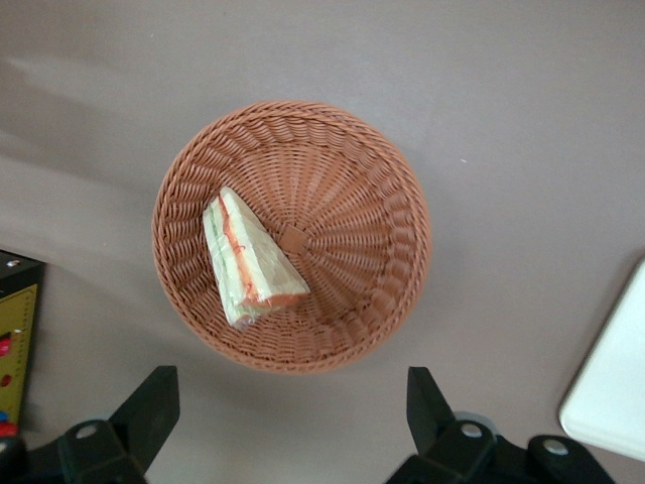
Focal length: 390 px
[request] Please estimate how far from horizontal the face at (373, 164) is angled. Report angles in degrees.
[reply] 63
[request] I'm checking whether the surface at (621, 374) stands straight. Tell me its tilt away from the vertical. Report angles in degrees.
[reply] 89
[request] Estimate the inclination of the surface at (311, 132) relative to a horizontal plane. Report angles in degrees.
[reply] 60
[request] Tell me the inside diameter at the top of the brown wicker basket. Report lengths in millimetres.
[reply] 274
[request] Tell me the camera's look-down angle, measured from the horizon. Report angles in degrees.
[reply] 78
